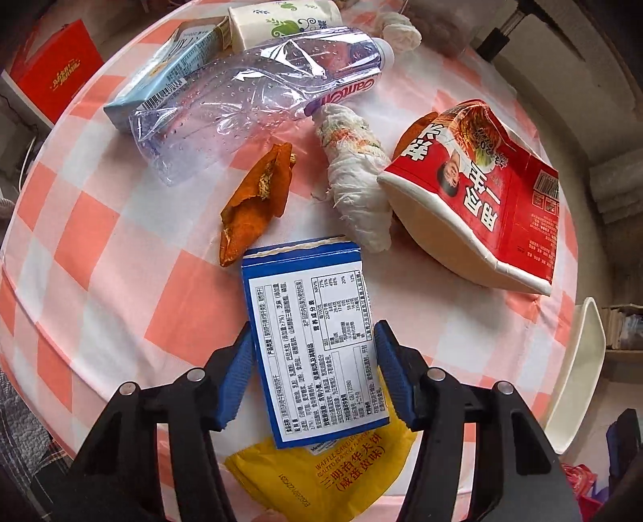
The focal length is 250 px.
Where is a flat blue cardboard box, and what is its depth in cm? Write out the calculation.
Pixel: (317, 341)
Opposite edges: (255, 351), (372, 331)
Span in the image = sqrt((372 - 255)**2 + (351 - 331)**2) = 119 px
Actual span ~ 5.5 cm
Depth = focal length * actual span / span in the image = 250 * 5.5 / 119 = 11.6 cm
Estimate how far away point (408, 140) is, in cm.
12.6
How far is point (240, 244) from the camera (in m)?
0.12
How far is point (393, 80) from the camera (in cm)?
16.1
